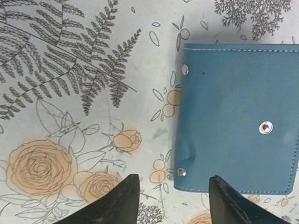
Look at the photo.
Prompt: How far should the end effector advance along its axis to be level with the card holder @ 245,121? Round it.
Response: Around 5cm.

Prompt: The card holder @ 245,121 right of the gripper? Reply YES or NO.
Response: YES.

